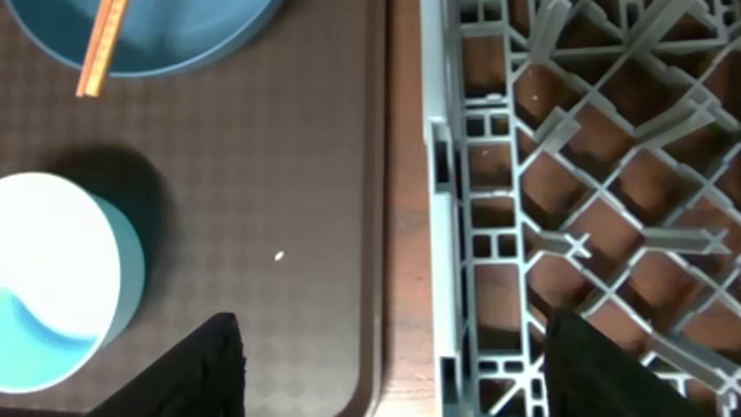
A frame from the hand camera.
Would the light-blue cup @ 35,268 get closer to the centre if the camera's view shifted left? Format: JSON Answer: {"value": "yes"}
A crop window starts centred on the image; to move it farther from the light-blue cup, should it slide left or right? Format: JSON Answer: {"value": "right"}
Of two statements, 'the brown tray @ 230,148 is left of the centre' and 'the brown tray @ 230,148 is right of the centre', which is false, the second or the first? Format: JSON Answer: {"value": "the second"}
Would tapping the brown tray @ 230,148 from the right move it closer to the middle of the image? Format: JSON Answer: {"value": "no"}
